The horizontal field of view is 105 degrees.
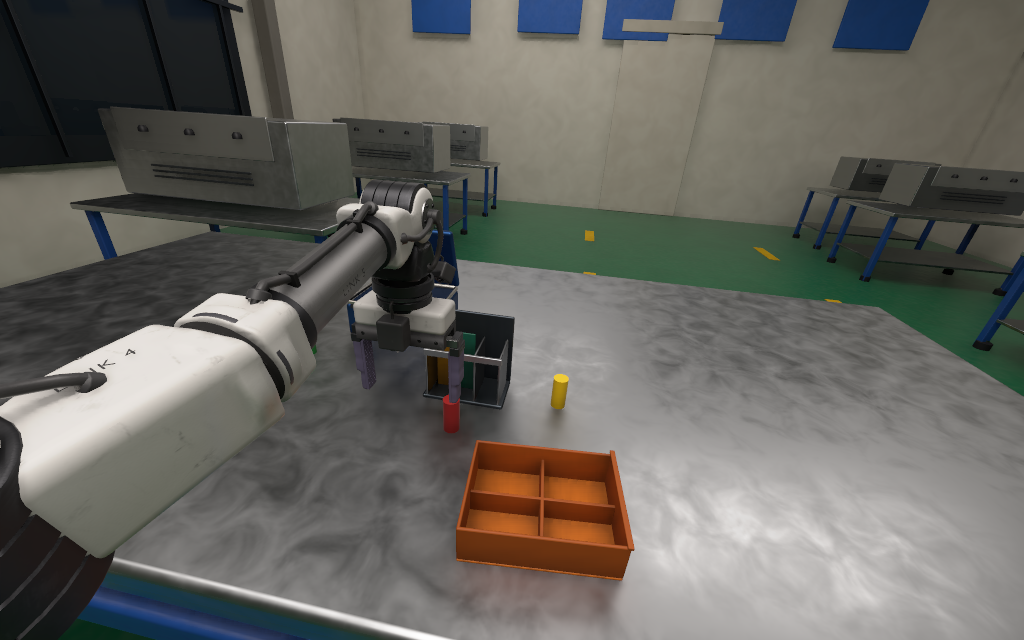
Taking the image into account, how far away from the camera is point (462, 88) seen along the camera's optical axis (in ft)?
21.84

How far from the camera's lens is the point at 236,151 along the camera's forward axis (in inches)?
84.06

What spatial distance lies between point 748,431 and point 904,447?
0.806ft

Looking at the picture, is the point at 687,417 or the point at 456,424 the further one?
the point at 687,417

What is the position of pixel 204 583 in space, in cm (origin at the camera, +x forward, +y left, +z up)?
(39.6, 30.8, -26.4)

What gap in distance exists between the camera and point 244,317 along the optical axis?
22.2 centimetres

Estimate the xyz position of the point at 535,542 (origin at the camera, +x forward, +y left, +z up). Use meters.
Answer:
(0.405, -0.024, -0.228)

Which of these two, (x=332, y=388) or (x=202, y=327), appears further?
(x=332, y=388)

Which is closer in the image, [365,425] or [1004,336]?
[365,425]

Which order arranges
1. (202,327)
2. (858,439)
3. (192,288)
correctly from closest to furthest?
(202,327), (858,439), (192,288)

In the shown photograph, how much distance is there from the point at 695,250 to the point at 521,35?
14.315 ft

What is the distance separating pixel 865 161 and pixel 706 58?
2.60 meters

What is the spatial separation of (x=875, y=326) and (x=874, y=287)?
4.07 metres

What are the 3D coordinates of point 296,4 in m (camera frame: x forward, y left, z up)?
(5.220, 2.845, 4.165)

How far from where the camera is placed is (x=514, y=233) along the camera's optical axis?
5.16 metres

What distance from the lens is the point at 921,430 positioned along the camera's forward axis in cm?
67.9

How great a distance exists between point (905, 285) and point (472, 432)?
554.0cm

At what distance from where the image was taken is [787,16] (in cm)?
547.9

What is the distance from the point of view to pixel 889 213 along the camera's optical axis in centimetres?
392.5

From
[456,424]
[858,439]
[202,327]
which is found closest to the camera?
[202,327]

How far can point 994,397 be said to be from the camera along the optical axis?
2.577ft

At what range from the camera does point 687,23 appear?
5690 mm

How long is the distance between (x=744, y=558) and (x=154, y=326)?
1.913 feet
